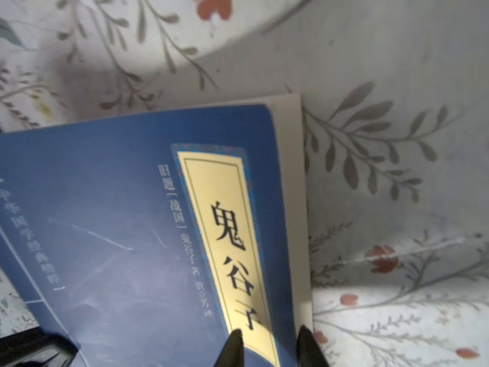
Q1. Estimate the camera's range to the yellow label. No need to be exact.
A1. about 3 inches

